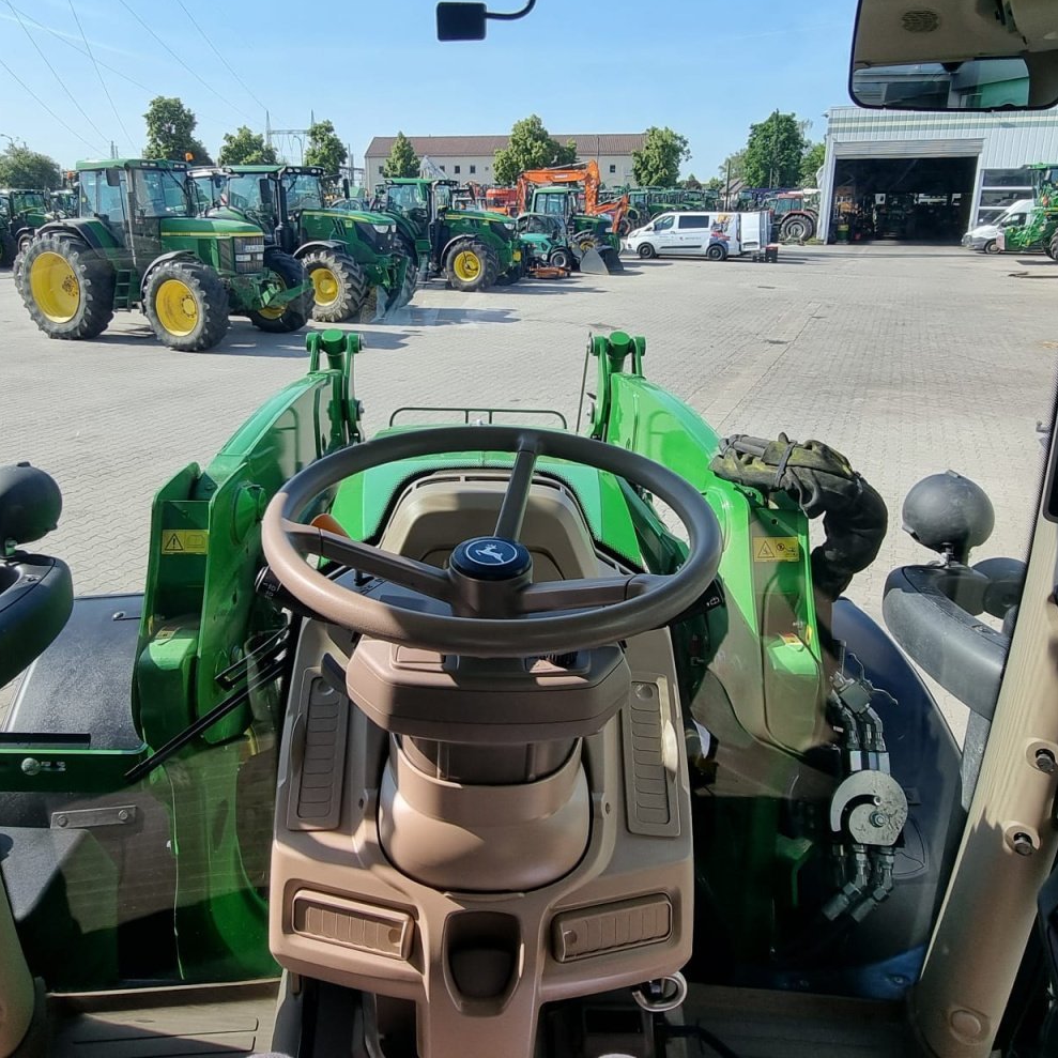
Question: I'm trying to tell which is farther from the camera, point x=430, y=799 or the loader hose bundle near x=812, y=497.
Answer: the loader hose bundle near x=812, y=497

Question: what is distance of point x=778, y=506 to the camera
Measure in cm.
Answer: 296cm

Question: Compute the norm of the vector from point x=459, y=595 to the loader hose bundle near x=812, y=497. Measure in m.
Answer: 1.44m

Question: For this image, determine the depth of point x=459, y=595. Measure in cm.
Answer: 188cm

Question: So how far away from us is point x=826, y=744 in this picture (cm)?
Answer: 293cm

